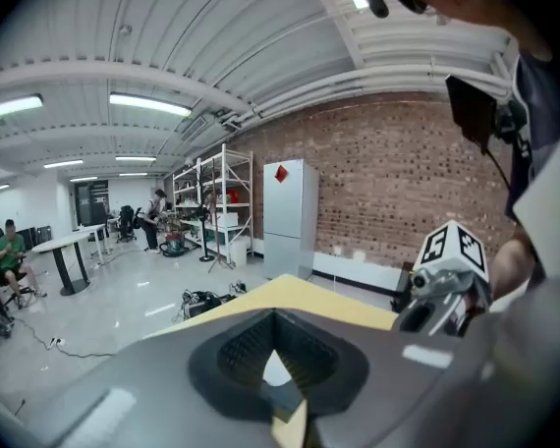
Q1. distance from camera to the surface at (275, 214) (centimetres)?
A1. 175 cm

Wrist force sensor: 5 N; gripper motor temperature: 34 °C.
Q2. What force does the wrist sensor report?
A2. The wrist sensor reports a force of 5 N.

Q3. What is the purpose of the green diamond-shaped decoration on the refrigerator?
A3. The decoration is red, not green; its purpose is unclear.

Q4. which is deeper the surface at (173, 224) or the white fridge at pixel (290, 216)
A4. the surface at (173, 224)

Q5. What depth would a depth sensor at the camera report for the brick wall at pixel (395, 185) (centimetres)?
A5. 146 cm

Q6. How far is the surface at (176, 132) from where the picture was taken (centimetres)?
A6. 287 cm

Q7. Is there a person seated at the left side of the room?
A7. Yes, a person is seated at the left side of the room.

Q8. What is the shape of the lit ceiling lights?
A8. The lit ceiling lights are long and rectangular.

